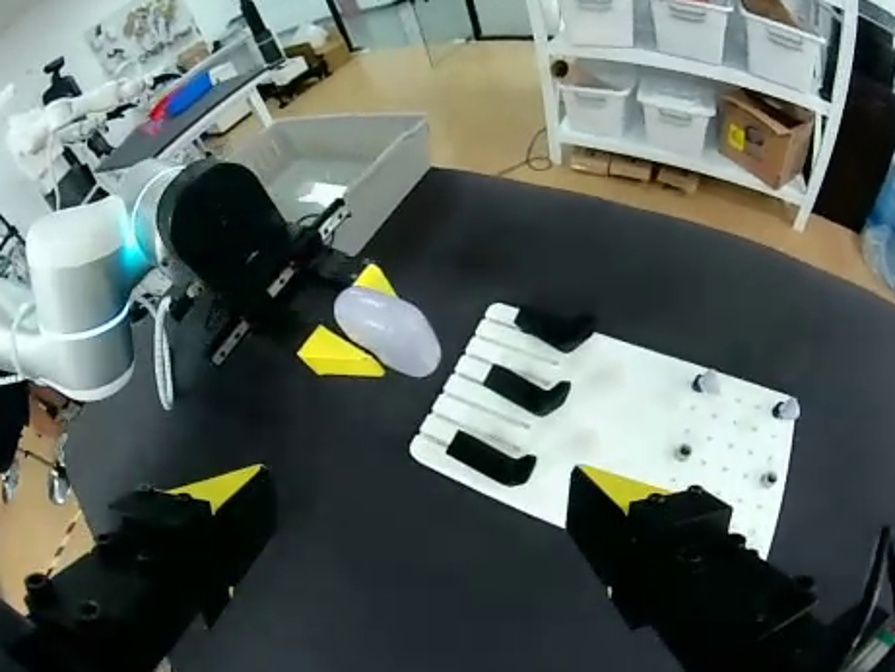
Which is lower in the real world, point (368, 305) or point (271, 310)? point (271, 310)
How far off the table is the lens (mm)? 305 mm
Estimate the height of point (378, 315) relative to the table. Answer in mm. 170 mm
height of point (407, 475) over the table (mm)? 0 mm
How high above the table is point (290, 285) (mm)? 145 mm
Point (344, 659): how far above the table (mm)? 0 mm
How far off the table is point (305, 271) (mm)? 150 mm
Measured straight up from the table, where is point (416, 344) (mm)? 156 mm
